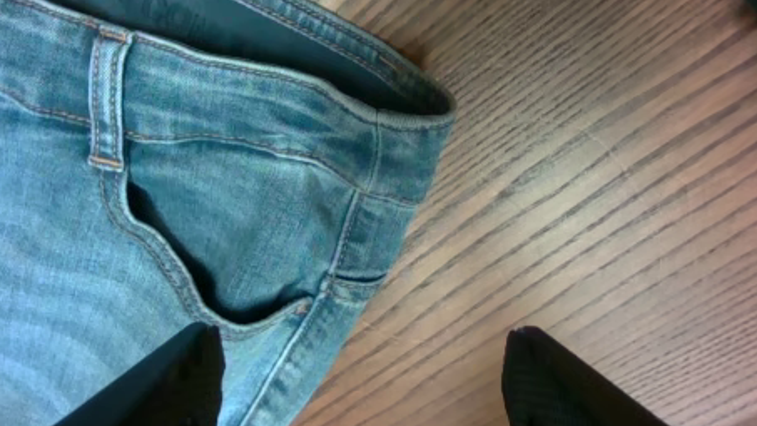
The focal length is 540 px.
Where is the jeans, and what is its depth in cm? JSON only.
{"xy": [137, 149], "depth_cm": 19.3}
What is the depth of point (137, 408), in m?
0.063
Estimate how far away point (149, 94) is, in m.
0.178
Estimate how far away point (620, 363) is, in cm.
23.7
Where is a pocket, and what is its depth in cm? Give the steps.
Position in the image: (241, 206)
Opposite edges: (124, 205), (331, 262)
Span in the image = √((331 - 124)² + (262 - 205)²) = 215 px
True span ≈ 8.2 cm
Distance from the camera = focal length × true span / span in the image = 540 × 8.2 / 215 = 20.6 cm
